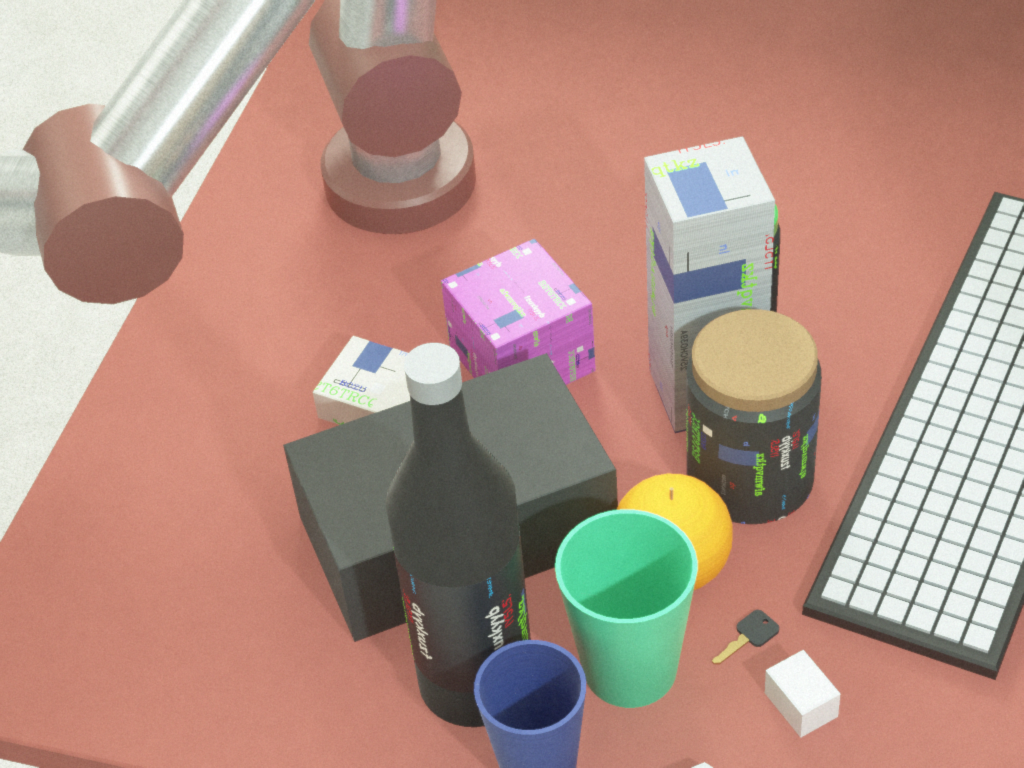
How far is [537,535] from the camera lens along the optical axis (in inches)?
50.89

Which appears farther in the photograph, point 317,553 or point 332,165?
point 332,165

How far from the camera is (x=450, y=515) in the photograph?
109.8 centimetres

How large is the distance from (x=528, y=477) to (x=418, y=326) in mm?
252

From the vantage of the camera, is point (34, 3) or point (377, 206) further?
point (34, 3)

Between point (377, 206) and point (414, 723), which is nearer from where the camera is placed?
point (414, 723)

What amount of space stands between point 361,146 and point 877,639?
21.44 inches

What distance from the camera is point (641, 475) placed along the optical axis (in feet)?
4.513

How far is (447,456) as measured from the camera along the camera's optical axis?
3.549ft

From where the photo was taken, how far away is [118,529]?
4.508ft

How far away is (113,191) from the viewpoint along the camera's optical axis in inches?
50.32

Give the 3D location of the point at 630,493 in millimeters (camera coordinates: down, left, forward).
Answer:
(72, -78, 1285)

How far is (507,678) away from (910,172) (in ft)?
2.006

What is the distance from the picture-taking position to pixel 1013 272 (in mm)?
1462

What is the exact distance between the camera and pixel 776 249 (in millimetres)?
1398

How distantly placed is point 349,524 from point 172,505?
18.6 centimetres

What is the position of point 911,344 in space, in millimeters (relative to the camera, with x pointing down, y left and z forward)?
(-29, -296, 1443)
